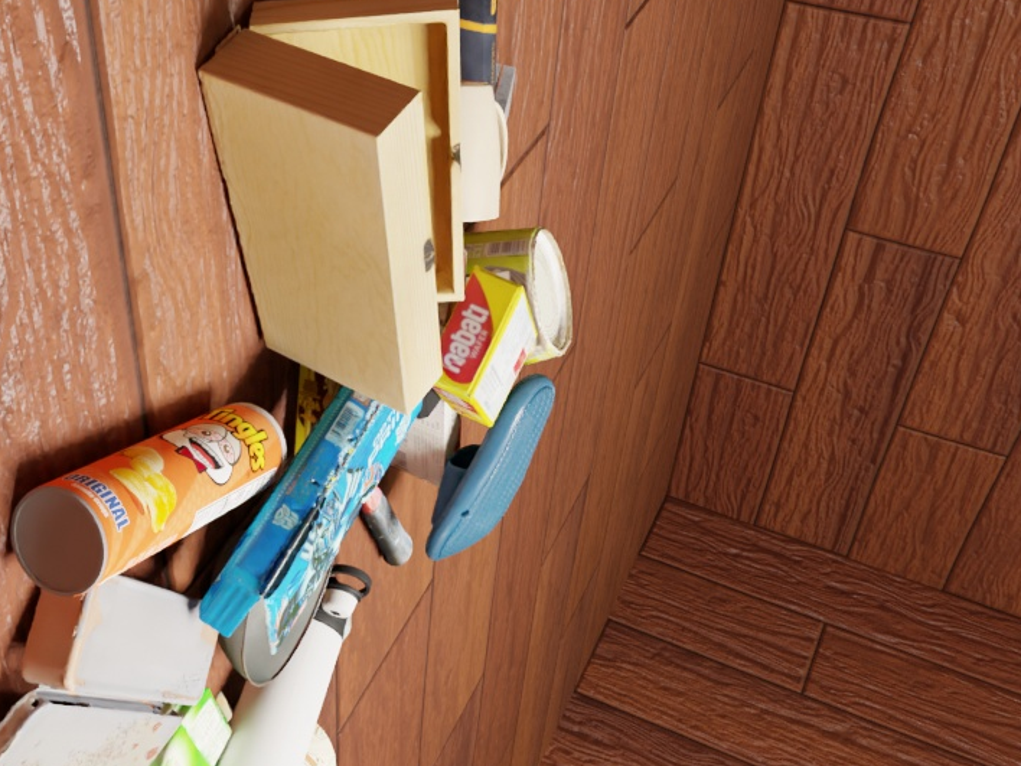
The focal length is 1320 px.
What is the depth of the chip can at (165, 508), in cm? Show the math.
Edges: (16, 560), (279, 423)
Real span parallel to the image plane ≈ 17.8 cm
Apparent span = sqrt((279 - 16)^2 + (560 - 423)^2) = 297 px
Distance = focal length * real span / apparent span = 1320 * 17.8 / 297 = 79.1 cm
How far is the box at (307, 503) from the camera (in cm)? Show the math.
Edges: (360, 395), (226, 637)
Real span parallel to the image plane ≈ 19.2 cm
Apparent span = sqrt((360 - 226)^2 + (637 - 395)^2) = 277 px
Distance = focal length * real span / apparent span = 1320 * 19.2 / 277 = 91.5 cm
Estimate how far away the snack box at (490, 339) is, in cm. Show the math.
Edges: (517, 284), (456, 413)
Real span parallel to the image plane ≈ 11.2 cm
Apparent span = sqrt((517 - 456)^2 + (413 - 284)^2) = 143 px
Distance = focal length * real span / apparent span = 1320 * 11.2 / 143 = 103.4 cm
